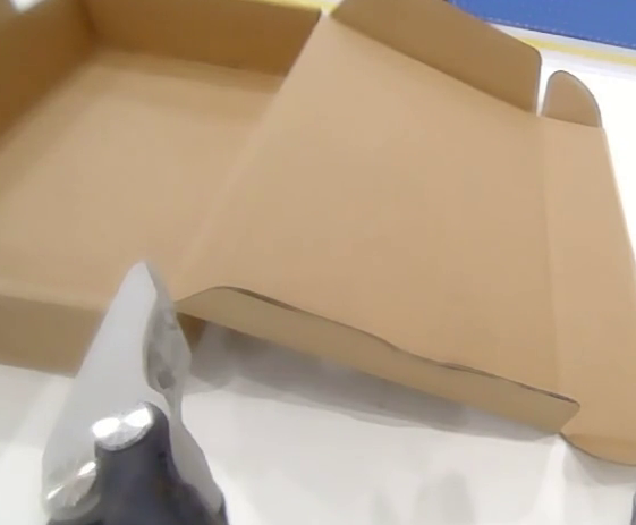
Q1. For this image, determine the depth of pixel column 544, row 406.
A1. about 23.4 cm

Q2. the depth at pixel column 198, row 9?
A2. about 49.4 cm

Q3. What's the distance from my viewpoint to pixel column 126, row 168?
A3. about 42.6 cm

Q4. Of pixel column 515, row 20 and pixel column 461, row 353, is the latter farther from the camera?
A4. no

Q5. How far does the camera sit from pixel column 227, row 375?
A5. about 31.0 cm

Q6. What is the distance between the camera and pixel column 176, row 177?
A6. about 41.9 cm

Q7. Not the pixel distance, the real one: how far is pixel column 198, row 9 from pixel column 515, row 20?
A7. about 211.2 cm

